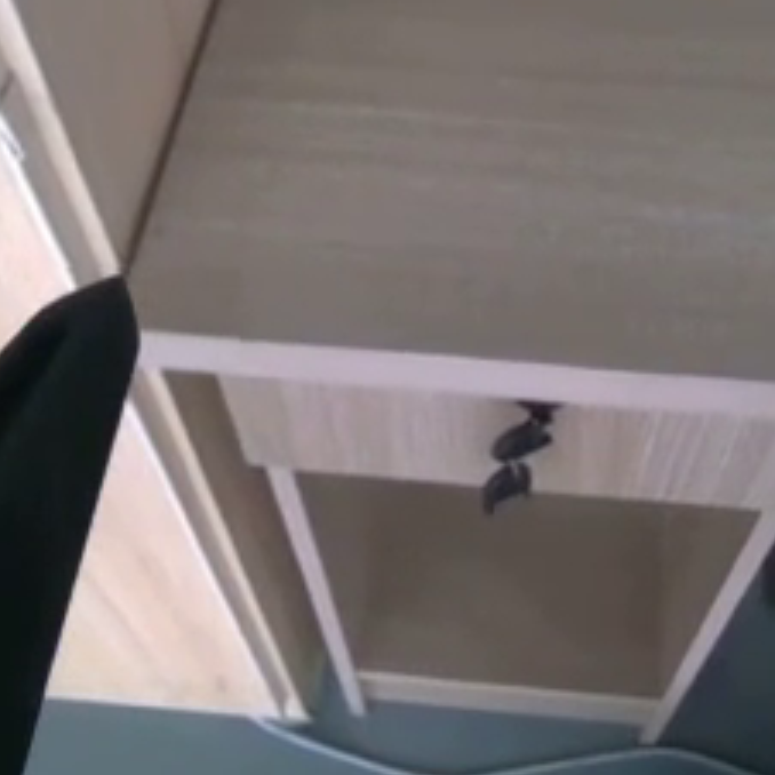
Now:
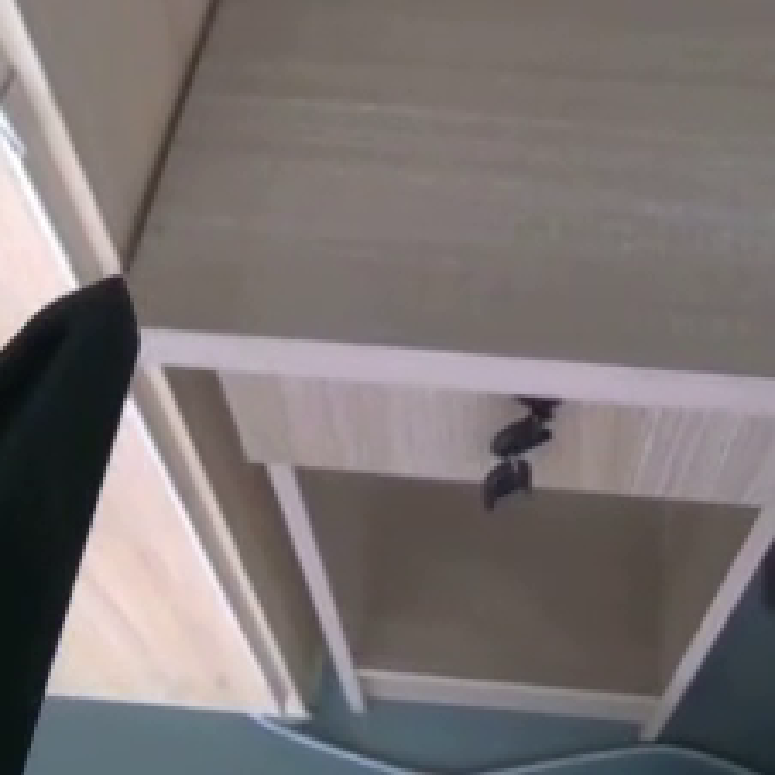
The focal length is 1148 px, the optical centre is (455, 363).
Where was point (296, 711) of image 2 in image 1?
[296, 714]
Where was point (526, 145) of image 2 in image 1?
[526, 149]
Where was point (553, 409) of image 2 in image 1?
[553, 413]
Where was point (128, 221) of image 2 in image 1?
[128, 224]
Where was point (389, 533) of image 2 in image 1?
[389, 537]
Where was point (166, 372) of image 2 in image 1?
[165, 375]
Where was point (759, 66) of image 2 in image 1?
[759, 70]
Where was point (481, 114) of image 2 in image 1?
[481, 118]
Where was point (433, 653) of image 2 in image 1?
[433, 655]
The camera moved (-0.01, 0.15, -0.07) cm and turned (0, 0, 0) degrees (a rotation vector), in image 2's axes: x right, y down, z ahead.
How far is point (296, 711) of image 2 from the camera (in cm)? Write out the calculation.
Same point in image 1: (296, 714)
Lens distortion: small
With the camera's turn undone = (296, 714) rotated by (0, 0, 0) degrees = (296, 714)
Parallax in y = 714 - 711 = 3 px, too small to triangulate
Depth by eye ≈ 103.6 cm
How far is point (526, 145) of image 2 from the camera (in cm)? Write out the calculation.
Same point in image 1: (526, 149)
Lens distortion: small
With the camera's turn undone = (526, 149) rotated by (0, 0, 0) degrees = (526, 149)
Parallax in y = 149 - 145 = 4 px, too small to triangulate
Depth by eye ≈ 51.9 cm
